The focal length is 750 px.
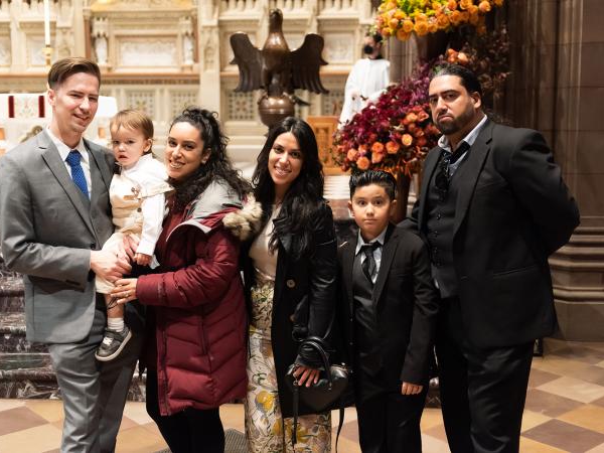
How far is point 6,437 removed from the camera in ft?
12.4

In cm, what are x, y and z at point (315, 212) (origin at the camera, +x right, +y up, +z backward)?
(5, 5, -265)

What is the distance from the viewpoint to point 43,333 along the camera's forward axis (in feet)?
8.35

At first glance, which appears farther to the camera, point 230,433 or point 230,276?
point 230,433

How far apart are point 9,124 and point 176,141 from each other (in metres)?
5.79

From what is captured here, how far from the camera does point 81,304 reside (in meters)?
2.59

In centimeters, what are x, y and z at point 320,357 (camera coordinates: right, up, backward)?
(7, -46, -263)

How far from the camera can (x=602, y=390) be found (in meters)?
4.47

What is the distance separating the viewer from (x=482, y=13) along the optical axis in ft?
16.8

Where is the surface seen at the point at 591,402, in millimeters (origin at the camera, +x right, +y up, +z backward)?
(1654, -1004, -4280)

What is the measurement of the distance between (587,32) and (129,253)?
3909mm

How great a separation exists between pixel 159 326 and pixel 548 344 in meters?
3.50

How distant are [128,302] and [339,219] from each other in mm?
2942

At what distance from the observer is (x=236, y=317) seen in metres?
2.72

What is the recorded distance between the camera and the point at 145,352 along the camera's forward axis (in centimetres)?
282

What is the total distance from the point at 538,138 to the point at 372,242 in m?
0.69

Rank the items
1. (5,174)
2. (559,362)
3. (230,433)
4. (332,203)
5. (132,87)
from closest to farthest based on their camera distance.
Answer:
(5,174) → (230,433) → (559,362) → (332,203) → (132,87)

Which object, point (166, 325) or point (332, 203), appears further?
point (332, 203)

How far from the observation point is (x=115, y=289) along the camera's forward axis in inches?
102

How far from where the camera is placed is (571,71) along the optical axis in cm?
526

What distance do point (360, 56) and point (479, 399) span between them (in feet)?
28.1

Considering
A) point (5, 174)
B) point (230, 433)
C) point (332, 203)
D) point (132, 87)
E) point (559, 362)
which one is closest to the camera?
point (5, 174)
